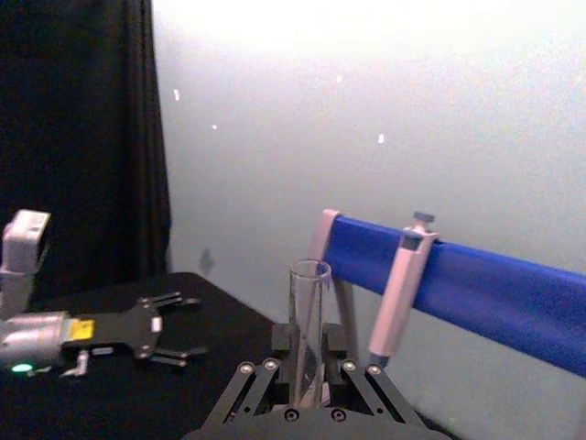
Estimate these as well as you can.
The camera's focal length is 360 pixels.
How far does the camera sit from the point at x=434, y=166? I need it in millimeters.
437 millimeters
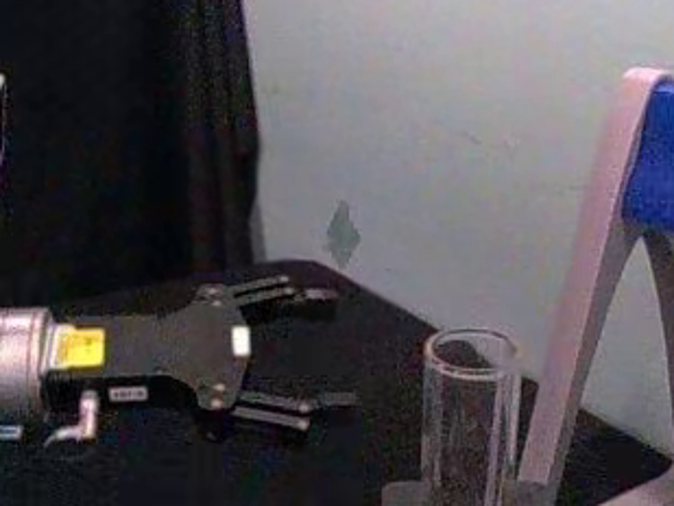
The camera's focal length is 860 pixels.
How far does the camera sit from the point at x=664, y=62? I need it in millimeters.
520 millimeters
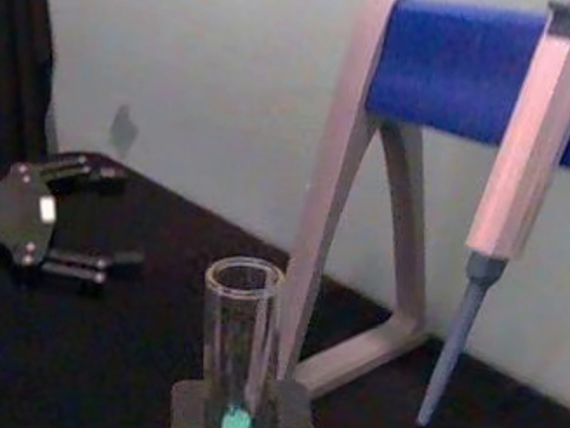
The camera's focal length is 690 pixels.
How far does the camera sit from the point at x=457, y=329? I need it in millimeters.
353 millimeters
